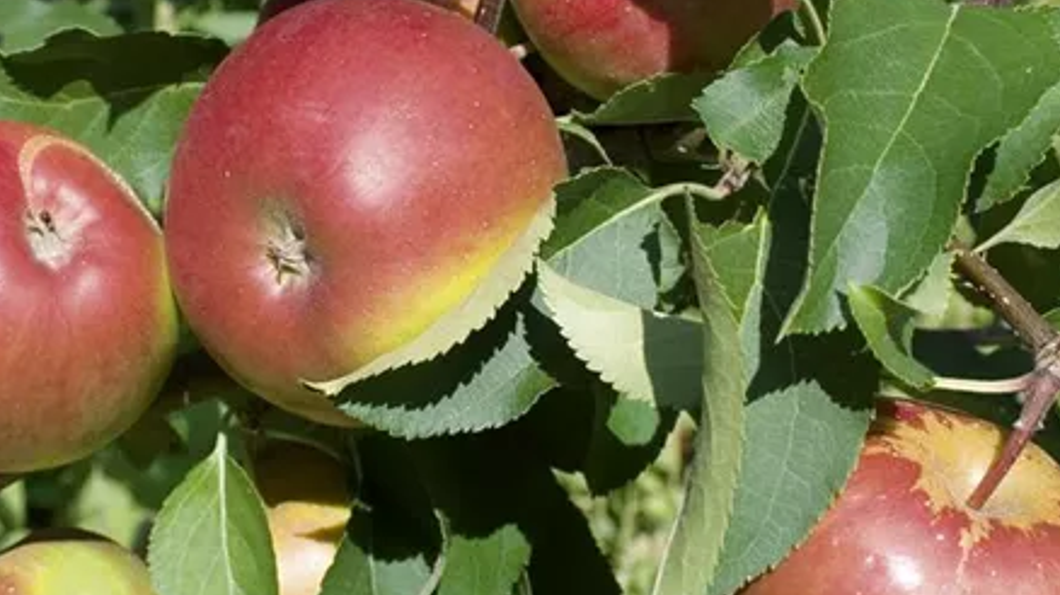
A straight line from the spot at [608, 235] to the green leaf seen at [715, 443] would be 6.1 centimetres long.
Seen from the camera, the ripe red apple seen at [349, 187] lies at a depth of 49.5 centimetres.
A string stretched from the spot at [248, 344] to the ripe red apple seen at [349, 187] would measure 3.6 centimetres.
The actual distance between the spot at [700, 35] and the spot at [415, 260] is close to 8.6 centimetres.
